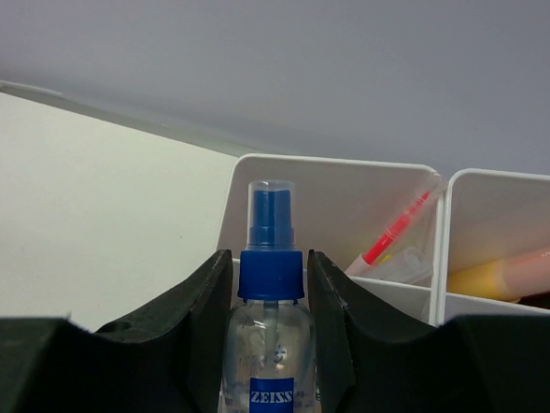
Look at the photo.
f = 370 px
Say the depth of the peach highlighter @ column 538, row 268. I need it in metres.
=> 0.157
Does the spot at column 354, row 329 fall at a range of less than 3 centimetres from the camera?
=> no
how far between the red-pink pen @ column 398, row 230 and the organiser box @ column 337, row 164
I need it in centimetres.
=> 3.8
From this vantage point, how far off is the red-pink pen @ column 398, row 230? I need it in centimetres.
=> 15.8
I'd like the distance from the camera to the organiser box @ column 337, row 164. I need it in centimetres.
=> 15.5
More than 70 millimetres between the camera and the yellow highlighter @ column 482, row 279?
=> yes
